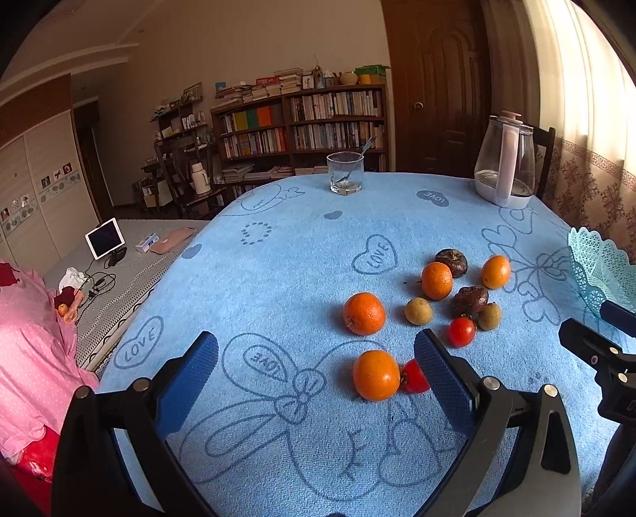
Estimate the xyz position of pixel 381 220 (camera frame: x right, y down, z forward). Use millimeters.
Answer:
(105, -67, 376)

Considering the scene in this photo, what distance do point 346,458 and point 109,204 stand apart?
5360 millimetres

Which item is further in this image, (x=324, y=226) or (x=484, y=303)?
(x=324, y=226)

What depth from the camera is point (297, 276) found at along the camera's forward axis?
0.958ft

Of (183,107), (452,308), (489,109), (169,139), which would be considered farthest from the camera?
(169,139)

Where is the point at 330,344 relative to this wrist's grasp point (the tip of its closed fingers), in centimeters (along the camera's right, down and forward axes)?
(1.3, 4.0, 8.3)

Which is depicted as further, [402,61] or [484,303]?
[402,61]

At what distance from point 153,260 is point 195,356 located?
1.211m

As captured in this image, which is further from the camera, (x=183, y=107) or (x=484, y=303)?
(x=183, y=107)

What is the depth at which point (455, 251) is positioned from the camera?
0.861ft

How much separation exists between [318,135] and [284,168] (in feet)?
1.522

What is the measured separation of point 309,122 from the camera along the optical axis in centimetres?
176.9

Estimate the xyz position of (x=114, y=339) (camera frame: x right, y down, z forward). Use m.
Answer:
(-0.768, 0.294, 0.664)

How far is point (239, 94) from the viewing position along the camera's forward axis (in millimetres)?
1744

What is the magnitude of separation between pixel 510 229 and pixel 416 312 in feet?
0.943

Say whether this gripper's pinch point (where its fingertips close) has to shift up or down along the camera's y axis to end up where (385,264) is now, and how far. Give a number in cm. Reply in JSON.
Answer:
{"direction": "up", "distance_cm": 3.2}

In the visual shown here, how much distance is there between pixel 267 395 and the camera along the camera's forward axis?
173 millimetres

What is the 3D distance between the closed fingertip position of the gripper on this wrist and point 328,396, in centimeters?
8.1

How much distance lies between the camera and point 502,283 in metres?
0.221

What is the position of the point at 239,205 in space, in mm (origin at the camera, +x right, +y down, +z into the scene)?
(-153, -113, 467)

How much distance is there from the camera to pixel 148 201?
2.845 meters

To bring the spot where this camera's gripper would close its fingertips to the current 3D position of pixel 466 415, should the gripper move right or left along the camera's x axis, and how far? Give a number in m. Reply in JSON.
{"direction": "right", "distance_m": 0.049}

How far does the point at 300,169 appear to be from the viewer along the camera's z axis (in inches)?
80.94

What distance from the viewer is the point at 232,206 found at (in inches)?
18.64

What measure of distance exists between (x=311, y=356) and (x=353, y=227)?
0.719ft

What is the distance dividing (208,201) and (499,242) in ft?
7.522

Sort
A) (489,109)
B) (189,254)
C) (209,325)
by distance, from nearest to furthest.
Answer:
1. (209,325)
2. (189,254)
3. (489,109)
